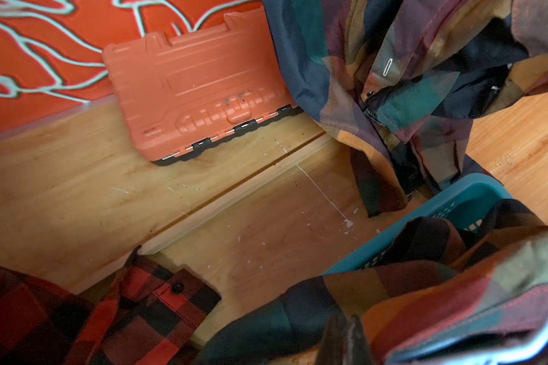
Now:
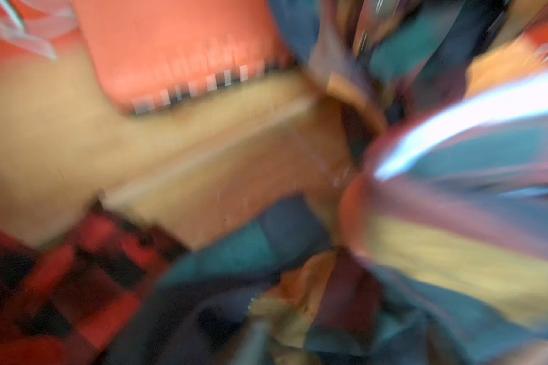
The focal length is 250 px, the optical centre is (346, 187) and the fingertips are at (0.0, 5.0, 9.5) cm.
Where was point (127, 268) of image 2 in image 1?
[163, 315]
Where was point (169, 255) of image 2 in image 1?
[198, 297]
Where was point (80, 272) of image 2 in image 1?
[124, 321]
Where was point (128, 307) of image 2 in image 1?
[166, 352]
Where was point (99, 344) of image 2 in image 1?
out of view
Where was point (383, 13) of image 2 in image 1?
[390, 77]
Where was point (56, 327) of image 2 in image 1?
out of view
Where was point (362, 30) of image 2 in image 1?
[369, 89]
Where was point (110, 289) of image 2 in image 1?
[150, 336]
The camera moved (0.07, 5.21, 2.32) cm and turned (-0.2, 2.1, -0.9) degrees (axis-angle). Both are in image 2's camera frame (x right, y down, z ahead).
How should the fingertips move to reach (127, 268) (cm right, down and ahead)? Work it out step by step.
In image 1: (163, 315)
Lens distortion: small, but non-square pixels can throw off triangulation
Estimated depth ≈ 24.0 cm
Right of the camera ≈ -21.1 cm
Down from the camera ≈ 7.4 cm
From the fingertips = (right, down, depth) - fingertips = (-21.1, 7.4, 24.0) - (0.0, 5.0, 9.5) = (-21.1, 2.4, 14.5) cm
Between the fingers? no
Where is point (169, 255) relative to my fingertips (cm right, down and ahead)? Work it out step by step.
In image 1: (198, 297)
Lens distortion: small, but non-square pixels can throw off triangulation
Estimated depth ≈ 26.6 cm
Right of the camera ≈ -18.9 cm
Down from the camera ≈ 6.9 cm
From the fingertips = (right, down, depth) - fingertips = (-18.9, 6.9, 26.6) - (0.0, 5.0, 9.5) = (-18.9, 1.9, 17.1) cm
Between the fingers? no
